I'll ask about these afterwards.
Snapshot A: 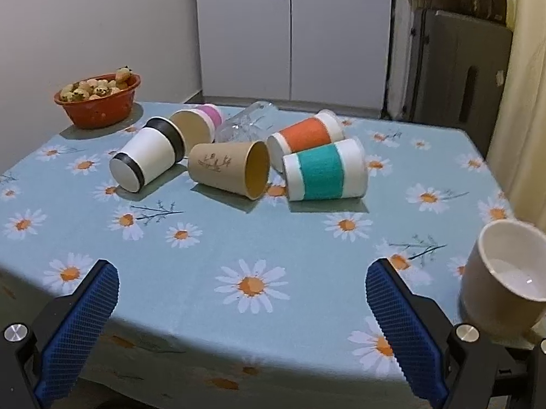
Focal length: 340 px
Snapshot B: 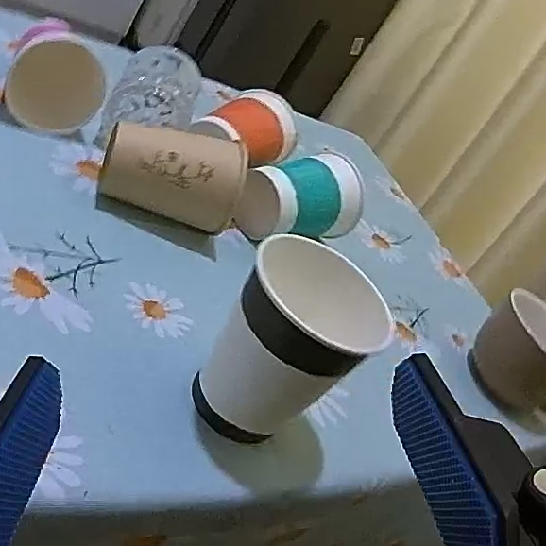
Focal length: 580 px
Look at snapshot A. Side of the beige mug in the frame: right.
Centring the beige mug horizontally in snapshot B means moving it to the right.
